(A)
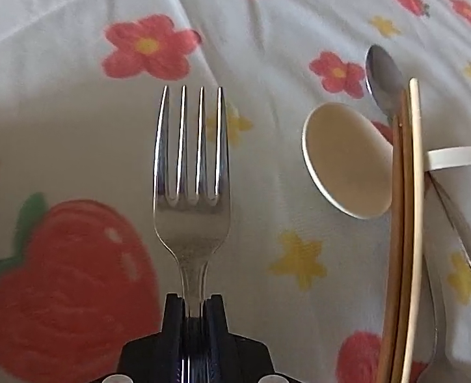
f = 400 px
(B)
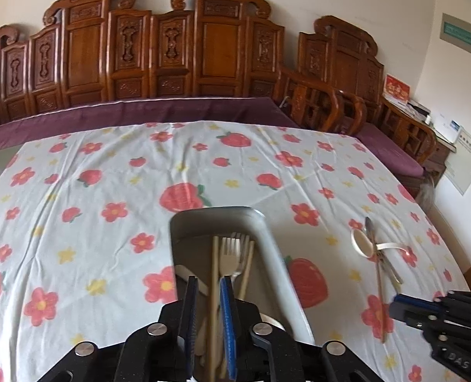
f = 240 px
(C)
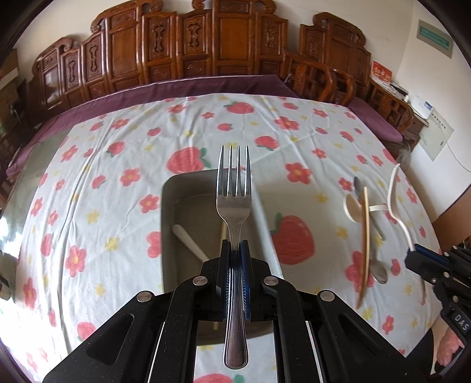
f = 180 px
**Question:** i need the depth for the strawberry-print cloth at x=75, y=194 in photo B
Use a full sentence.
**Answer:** The strawberry-print cloth at x=75, y=194 in photo B lies at roughly 353mm from the camera.

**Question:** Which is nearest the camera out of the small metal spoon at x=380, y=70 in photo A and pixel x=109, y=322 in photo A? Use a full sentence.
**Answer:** Between the small metal spoon at x=380, y=70 in photo A and pixel x=109, y=322 in photo A, the lens is nearest to pixel x=109, y=322 in photo A.

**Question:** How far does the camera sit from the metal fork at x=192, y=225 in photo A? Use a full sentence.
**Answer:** From the lens, the metal fork at x=192, y=225 in photo A is about 146mm away.

